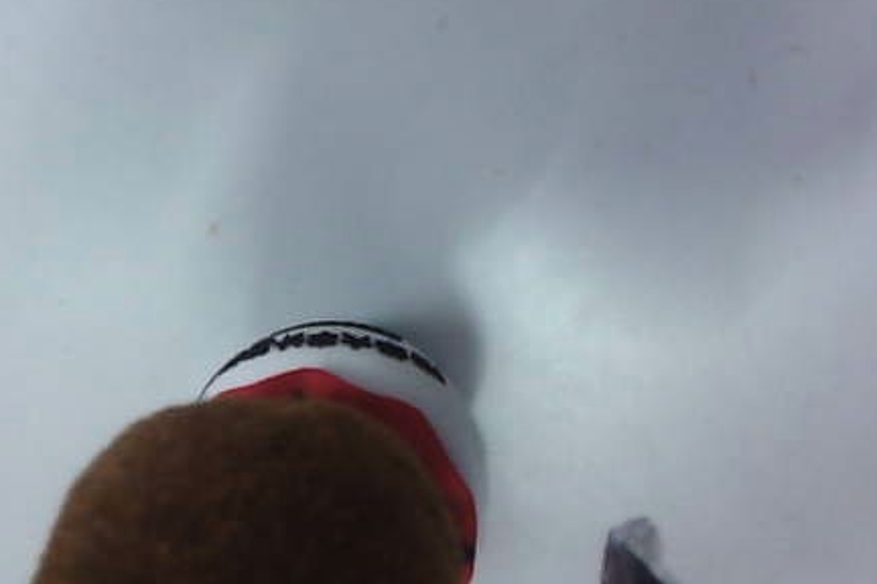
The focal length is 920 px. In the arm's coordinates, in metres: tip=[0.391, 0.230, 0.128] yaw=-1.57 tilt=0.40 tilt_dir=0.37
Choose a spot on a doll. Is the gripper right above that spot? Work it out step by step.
Doll: pixel (447, 408)
Spot straight below the gripper: (276, 552)
Error right in the picture ≈ 0.012 m
Error up in the picture ≈ -0.015 m (measured parallel to the ground, though from here the point appears above the landing spot)
Picture right, in the arm's axes = (cos(yaw), sin(yaw)) = (cos(-1.57), sin(-1.57)) = (0.001, -1.000)
Picture up, in the arm's axes = (-sin(yaw), cos(yaw)) = (1.000, 0.001)
Move = error right × picture right + error up × picture up = 0.012 × (0.001, -1.000) + (-0.015) × (1.000, 0.001) = (-0.015, -0.012) m
Goal = tip + move = (0.391, 0.230) + (-0.015, -0.012) = (0.376, 0.218) m
Length of the move = √((-0.015)² + (-0.012)²) = 0.019 m
Lined up (within 0.02 m)? 0.019 < 0.02, so yes
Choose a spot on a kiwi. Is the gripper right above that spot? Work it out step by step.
Kiwi: pixel (242, 542)
Spot straight below the gripper: (276, 552)
Error right in the picture ≈ -0.003 m
Error up in the picture ≈ 0.003 m
Picture right, in the arm's axes = (cos(yaw), sin(yaw)) = (cos(-1.57), sin(-1.57)) = (0.001, -1.000)
Picture up, in the arm's axes = (-sin(yaw), cos(yaw)) = (1.000, 0.001)
Move = error right × picture right + error up × picture up = -0.003 × (0.001, -1.000) + 0.003 × (1.000, 0.001) = (0.003, 0.003) m
Goal = tip + move = (0.391, 0.230) + (0.003, 0.003) = (0.394, 0.233) m
Length of the move = √(0.003² + 0.003²) = 0.004 m
Lined up (within 0.02 m)? 0.004 < 0.02, so yes
